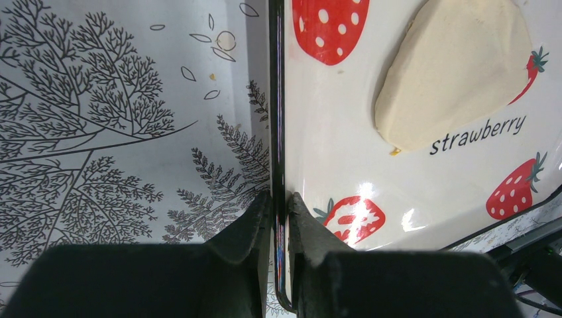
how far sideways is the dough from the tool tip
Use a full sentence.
Measured left/right from the fingertips, the dough sits 10.5 cm to the right.
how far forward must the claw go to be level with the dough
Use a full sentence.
In the pointing direction, the distance still to close between the jaws and the dough is 6.4 cm.
